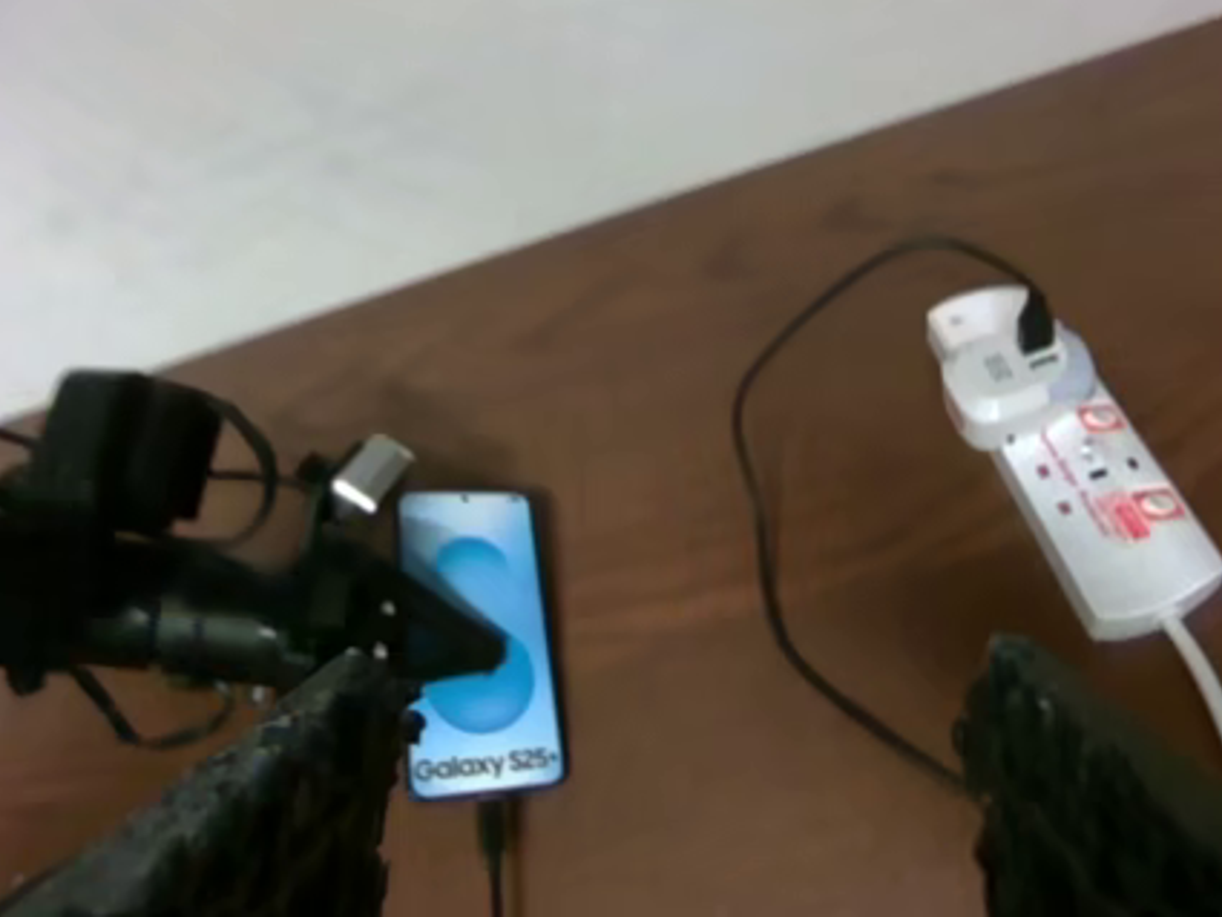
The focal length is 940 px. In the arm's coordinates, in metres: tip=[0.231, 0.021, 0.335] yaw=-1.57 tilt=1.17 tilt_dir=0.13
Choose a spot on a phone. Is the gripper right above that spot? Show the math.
Phone: pixel (490, 743)
Going straight down, the gripper lands: below the picture
Gap right in the picture ≈ -0.176 m
Gap up in the picture ≈ 0.133 m
Picture right, in the arm's axes = (cos(yaw), sin(yaw)) = (cos(-1.57), sin(-1.57)) = (0.001, -1.000)
Picture up, in the arm's axes = (-sin(yaw), cos(yaw)) = (1.000, 0.001)
Move = gap right × picture right + gap up × picture up = -0.176 × (0.001, -1.000) + 0.133 × (1.000, 0.001) = (0.133, 0.176) m
New position = tip + move = (0.231, 0.021) + (0.133, 0.176) = (0.364, 0.197) m
Length of the move = √(0.133² + 0.176²) = 0.221 m
Lined up (within 0.02 m)? 0.221 ≥ 0.02, so no
